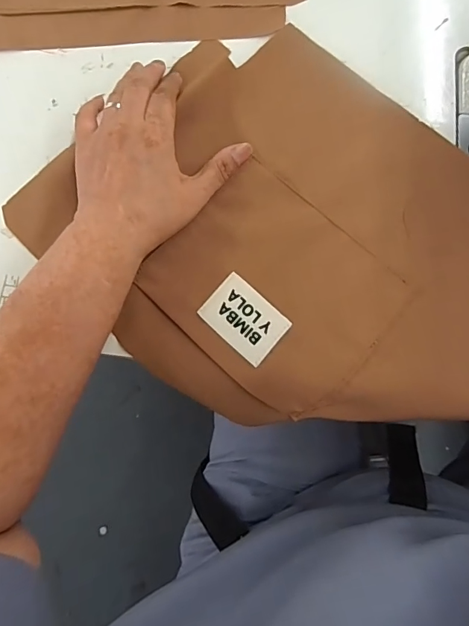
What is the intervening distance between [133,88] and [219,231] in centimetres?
12.8

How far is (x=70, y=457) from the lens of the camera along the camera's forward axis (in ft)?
3.378

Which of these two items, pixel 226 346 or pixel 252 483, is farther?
pixel 252 483

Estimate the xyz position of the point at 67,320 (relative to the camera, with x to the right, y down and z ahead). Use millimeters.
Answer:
(-106, 1, 270)

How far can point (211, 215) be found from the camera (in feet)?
1.027

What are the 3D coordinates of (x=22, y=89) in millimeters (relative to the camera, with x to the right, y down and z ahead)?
(-186, -197, 335)

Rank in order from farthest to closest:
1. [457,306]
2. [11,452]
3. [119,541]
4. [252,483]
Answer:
[119,541]
[252,483]
[457,306]
[11,452]

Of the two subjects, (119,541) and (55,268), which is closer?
(55,268)

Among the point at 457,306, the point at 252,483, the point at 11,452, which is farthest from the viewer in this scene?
the point at 252,483

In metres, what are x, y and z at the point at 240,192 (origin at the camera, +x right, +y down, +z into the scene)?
(0.005, -0.098, 0.312)

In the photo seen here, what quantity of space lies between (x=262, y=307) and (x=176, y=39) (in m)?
0.249

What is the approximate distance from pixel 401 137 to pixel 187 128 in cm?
17.4

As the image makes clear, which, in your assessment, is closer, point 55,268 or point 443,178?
point 55,268

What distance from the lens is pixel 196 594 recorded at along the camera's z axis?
0.250m

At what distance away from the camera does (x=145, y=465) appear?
1.107 m

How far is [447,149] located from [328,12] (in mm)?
162

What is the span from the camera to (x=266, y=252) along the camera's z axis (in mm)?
308

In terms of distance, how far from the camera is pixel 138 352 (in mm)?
313

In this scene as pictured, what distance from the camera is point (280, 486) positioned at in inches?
18.55

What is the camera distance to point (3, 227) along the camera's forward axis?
1.079ft

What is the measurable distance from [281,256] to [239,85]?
5.84 inches

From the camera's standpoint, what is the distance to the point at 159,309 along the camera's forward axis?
12.20 inches

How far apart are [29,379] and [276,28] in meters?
0.338
